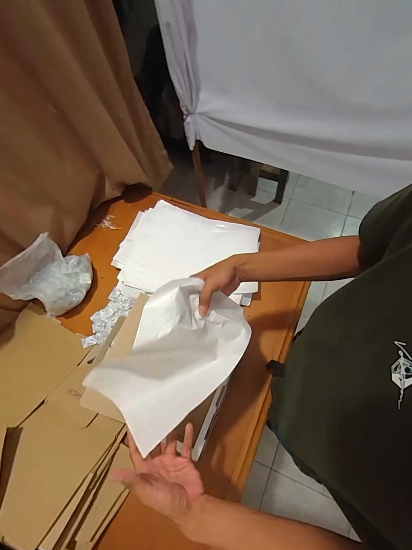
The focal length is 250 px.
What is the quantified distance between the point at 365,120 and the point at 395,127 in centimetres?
9.8

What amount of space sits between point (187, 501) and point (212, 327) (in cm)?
25.3

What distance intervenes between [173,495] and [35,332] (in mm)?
622

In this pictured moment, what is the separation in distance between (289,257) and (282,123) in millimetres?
647

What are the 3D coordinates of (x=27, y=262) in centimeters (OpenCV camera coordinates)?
(-48.3, -3.0, 72.5)

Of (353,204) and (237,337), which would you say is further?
(353,204)

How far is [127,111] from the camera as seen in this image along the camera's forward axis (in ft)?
2.678

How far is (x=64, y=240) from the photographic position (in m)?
0.864

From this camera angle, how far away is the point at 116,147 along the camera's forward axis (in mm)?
779

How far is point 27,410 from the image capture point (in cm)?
63.7

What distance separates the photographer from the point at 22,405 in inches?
25.16

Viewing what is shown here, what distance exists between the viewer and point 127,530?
62.8 cm

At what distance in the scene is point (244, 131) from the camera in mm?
951

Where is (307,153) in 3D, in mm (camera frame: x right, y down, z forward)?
(373, -430, 912)

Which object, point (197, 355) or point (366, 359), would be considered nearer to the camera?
point (366, 359)

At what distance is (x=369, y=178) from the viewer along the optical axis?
908 millimetres

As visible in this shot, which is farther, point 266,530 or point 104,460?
point 104,460

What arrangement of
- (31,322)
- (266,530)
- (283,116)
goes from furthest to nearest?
(283,116) > (31,322) > (266,530)

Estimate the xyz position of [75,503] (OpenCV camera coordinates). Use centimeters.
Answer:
(-27.9, 49.8, 53.3)

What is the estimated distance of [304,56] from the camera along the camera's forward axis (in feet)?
2.605

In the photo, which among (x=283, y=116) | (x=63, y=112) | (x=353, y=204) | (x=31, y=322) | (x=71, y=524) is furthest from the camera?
(x=353, y=204)

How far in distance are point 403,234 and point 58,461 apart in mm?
800

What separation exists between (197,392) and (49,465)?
0.435m
